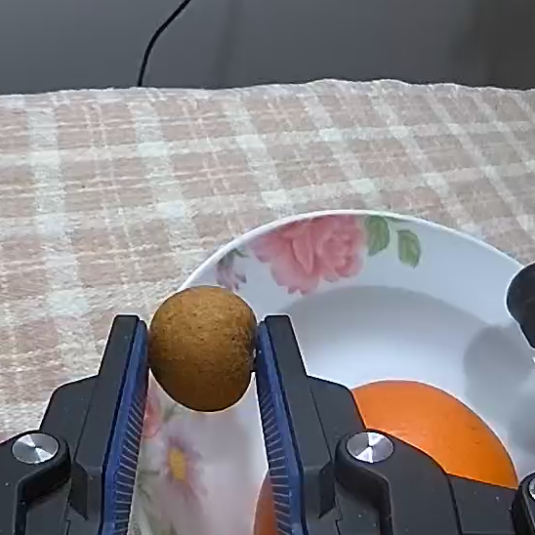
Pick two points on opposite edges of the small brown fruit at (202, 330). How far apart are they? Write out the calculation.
Physical size ≈ 2.7 cm
Endpoints: (197, 411), (205, 285)
Apparent size = √((205 - 197)² + (411 - 285)²) = 126 px
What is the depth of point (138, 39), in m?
0.451
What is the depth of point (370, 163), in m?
0.297
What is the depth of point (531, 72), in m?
0.642
